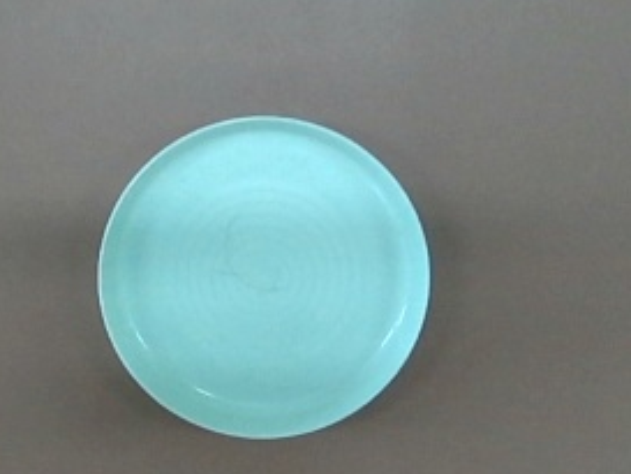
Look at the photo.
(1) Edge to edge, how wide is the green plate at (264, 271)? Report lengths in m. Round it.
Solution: 0.18m
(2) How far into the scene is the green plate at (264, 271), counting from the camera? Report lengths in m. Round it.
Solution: 0.51m
